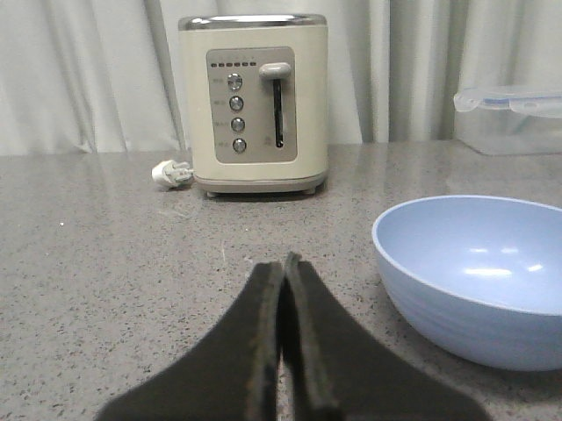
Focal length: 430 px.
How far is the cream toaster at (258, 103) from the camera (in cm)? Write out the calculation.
Physical span ≈ 14.1 cm
Edge pixels: (186, 106), (327, 102)
Apparent span = √((327 - 186)² + (106 - 102)²) = 141 px
Distance from the camera = focal length · physical span / apparent span = 430 · 14.1 / 141 = 43.0 cm
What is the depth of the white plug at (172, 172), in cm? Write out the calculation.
Physical span ≈ 3.0 cm
Edge pixels: (172, 160), (172, 186)
Apparent span = 186 - 160 = 26 px
Distance from the camera = focal length · physical span / apparent span = 430 · 3.0 / 26 = 49.6 cm
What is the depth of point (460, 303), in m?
0.188
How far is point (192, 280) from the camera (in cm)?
31.4
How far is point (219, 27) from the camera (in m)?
0.394
